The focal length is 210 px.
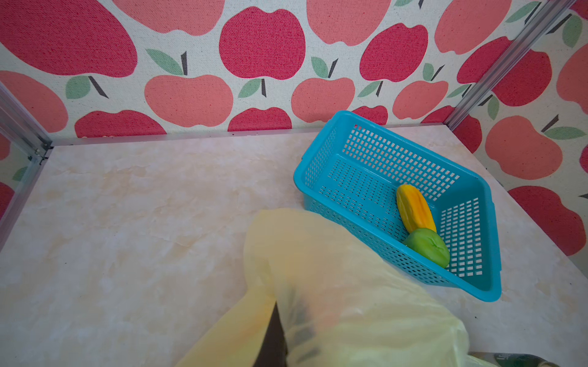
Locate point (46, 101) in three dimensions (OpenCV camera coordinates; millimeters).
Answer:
(-491, -146, 414)

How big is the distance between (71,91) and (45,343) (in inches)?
16.11

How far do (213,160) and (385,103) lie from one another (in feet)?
1.758

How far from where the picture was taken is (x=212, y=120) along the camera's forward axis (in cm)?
53.7

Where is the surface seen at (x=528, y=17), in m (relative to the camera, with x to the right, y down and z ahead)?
(0.619, -0.391, 0.532)

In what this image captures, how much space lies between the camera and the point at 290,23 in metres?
0.421

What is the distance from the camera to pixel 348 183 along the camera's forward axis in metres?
0.510

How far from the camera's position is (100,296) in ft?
1.014

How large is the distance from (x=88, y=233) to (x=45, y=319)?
4.65 inches

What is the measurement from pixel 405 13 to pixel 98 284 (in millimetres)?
760

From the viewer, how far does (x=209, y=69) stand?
0.446 m

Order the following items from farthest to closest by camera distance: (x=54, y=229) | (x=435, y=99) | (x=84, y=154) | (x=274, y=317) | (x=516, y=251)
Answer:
(x=435, y=99) → (x=516, y=251) → (x=84, y=154) → (x=54, y=229) → (x=274, y=317)

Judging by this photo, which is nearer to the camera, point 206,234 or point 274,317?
point 274,317

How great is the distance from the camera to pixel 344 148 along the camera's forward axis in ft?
1.783

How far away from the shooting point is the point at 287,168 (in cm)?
50.6

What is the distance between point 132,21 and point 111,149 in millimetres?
252

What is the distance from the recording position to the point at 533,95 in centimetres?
56.3

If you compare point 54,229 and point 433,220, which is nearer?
point 54,229

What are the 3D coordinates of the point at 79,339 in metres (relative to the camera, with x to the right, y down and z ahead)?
(-0.286, 0.204, 0.280)

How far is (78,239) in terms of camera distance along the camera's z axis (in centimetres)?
34.7

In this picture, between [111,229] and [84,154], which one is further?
[84,154]

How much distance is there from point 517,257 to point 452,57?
50.1cm

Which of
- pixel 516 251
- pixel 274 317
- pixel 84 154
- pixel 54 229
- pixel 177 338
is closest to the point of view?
pixel 274 317
